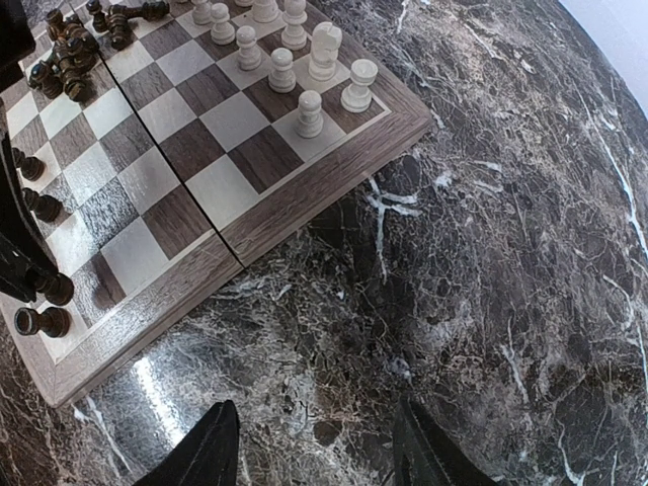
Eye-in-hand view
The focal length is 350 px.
**Question:** Would the chessboard near (x=180, y=171) remain out ahead of the end effector after it moves 5 centimetres forward? (yes/no)
**Answer:** Yes

**Question:** Would the small dark brown pawn near (x=46, y=207) remain out ahead of the end effector after it moves 20 centimetres forward? (yes/no)
**Answer:** No

**Question:** Side offset from my fingertips to the chessboard near (x=180, y=171)? No need to be exact. Say it as you would aloud.
**Answer:** Left by seven centimetres

**Question:** Relative to the hand, does the small dark brown pawn near (x=46, y=207) fall on the left or right?
**Answer:** Left

